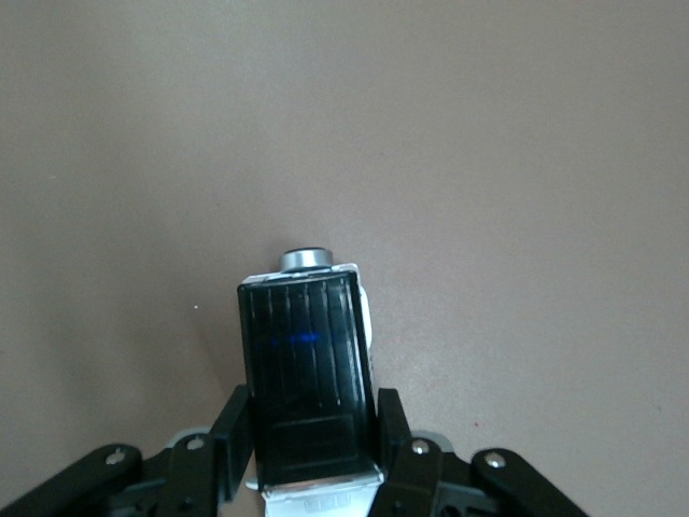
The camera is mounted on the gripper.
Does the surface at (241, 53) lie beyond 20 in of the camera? No.
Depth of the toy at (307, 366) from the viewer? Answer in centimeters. I'd say 14.3 cm.
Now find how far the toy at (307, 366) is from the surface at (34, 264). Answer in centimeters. About 13.3 cm apart.
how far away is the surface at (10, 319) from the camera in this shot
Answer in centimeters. About 17.7 cm.
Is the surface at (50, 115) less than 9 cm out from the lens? No.
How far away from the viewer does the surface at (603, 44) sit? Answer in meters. About 0.231 m.
